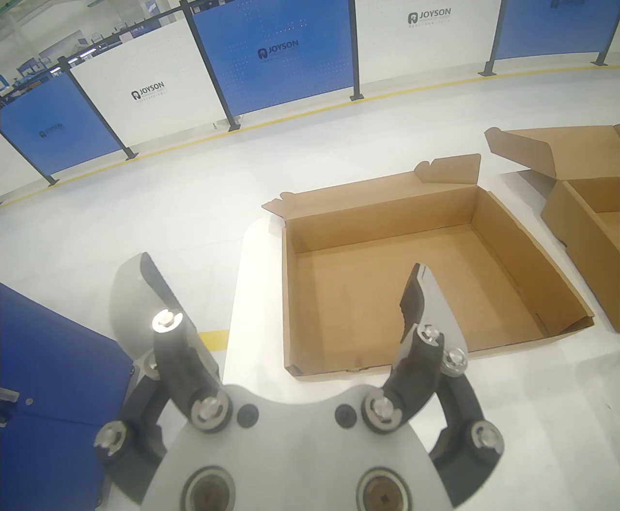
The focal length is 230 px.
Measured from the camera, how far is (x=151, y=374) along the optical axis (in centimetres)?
7.9

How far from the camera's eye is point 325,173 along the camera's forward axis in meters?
1.821

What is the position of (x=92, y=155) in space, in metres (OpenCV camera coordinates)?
(-2.760, -1.331, 2.887)

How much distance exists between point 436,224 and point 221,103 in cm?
300.0

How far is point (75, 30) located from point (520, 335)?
4.146 metres

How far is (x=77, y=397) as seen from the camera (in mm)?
806

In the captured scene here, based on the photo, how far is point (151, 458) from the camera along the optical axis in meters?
0.061

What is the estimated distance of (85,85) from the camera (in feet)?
7.396

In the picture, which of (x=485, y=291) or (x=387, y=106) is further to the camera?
(x=387, y=106)

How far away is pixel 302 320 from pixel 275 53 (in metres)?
2.880

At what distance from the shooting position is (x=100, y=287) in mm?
1543

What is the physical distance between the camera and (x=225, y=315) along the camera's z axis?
4.018 feet

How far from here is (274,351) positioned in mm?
315

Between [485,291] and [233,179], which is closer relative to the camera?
[485,291]

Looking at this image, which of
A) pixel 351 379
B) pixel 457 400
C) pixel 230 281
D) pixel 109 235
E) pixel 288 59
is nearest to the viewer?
pixel 457 400

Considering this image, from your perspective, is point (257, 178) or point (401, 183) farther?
point (257, 178)

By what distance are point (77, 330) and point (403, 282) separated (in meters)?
1.163

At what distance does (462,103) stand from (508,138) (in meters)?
2.391

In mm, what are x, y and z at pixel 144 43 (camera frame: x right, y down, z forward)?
(-1525, -2060, 2060)

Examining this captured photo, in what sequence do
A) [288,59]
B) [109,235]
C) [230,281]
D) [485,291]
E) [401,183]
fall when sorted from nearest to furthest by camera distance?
1. [485,291]
2. [401,183]
3. [230,281]
4. [109,235]
5. [288,59]

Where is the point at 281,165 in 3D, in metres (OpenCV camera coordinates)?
(-0.174, -0.801, 2.040)

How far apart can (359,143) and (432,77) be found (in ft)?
5.142

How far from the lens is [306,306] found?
1.142 ft
